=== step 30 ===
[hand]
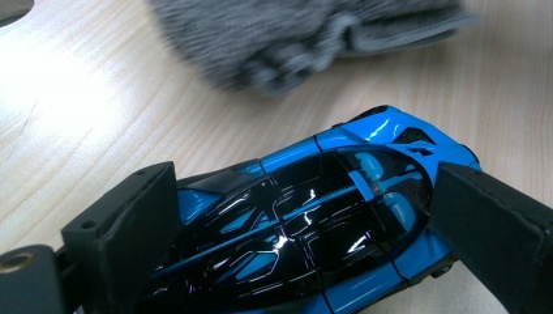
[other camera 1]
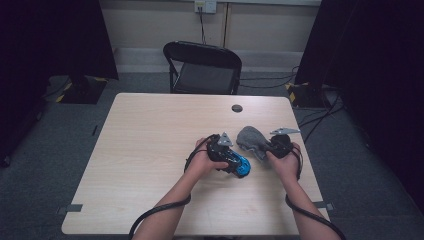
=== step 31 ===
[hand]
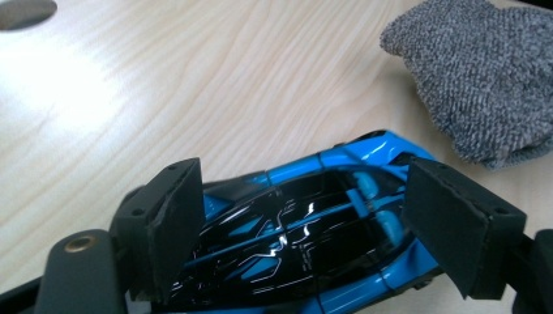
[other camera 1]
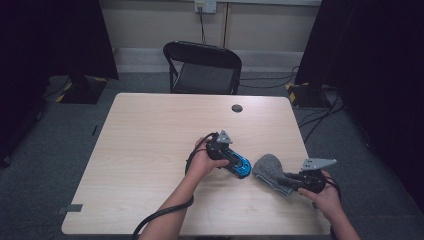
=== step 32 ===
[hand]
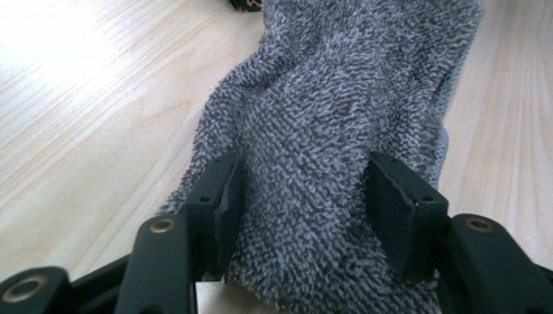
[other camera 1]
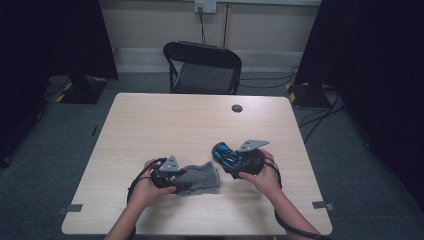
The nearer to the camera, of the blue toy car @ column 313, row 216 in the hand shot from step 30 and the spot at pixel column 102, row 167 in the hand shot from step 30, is the blue toy car @ column 313, row 216 in the hand shot from step 30.
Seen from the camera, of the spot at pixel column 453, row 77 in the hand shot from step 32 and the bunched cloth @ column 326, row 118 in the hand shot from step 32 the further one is the spot at pixel column 453, row 77 in the hand shot from step 32.
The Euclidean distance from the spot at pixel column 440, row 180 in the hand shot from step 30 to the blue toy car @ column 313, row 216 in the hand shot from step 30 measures 4 centimeters.
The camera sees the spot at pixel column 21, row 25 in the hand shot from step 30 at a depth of 19 centimeters.
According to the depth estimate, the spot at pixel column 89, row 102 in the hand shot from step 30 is 16 centimeters from the camera.
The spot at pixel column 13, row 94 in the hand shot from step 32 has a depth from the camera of 14 centimeters.
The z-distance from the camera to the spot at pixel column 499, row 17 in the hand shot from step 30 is 20 centimeters.
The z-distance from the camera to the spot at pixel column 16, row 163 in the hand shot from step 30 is 14 centimeters.
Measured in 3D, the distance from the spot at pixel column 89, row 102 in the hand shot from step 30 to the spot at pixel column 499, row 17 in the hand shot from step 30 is 28 centimeters.
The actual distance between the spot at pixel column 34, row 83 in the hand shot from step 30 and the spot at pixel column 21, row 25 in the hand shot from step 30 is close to 6 centimeters.
